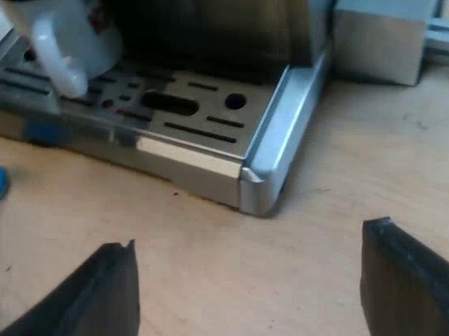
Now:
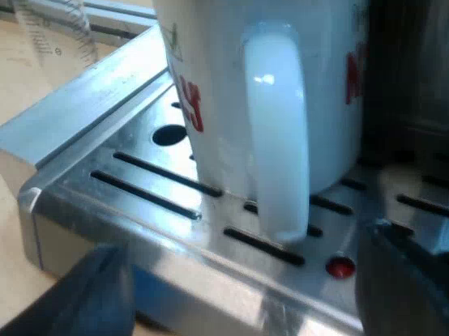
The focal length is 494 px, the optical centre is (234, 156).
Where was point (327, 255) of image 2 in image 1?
[103, 100]
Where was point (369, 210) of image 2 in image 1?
[123, 79]
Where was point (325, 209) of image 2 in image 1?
[104, 81]
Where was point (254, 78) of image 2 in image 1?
[36, 37]
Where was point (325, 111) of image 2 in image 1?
[87, 39]
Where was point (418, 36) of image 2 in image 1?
out of view
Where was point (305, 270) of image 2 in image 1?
[93, 107]
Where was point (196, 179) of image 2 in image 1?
[47, 75]
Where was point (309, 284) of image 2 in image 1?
[94, 113]
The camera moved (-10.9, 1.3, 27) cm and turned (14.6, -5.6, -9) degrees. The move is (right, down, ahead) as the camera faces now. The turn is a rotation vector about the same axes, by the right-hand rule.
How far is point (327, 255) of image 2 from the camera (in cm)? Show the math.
Same point in image 1: (103, 100)
Lens distortion: small
With the camera's turn undone = (103, 100) rotated by (-14.6, 5.6, 9) degrees = (154, 210)
Parallax in x = 154 - 327 = -173 px
Pixels from centre = 154 - 234 = -80 px
Depth = (focal length · move right - pixels from centre · move ahead) / parallax = (494 · (-10.9) - (-80) · 27) / (-173) = (-5384.6 - (-2160)) / (-173) = -3224.6 / (-173) = 18.6 cm
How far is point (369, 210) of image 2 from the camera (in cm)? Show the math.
Same point in image 1: (123, 79)
Lens distortion: small
With the camera's turn undone = (123, 79) rotated by (-14.6, 5.6, 9) degrees = (177, 193)
Parallax in x = 177 - 369 = -192 px
Pixels from centre = 177 - 234 = -57 px
Depth = (focal length · move right - pixels from centre · move ahead) / parallax = (494 · (-10.9) - (-57) · 27) / (-192) = (-5384.6 - (-1539)) / (-192) = -3845.6 / (-192) = 20.0 cm
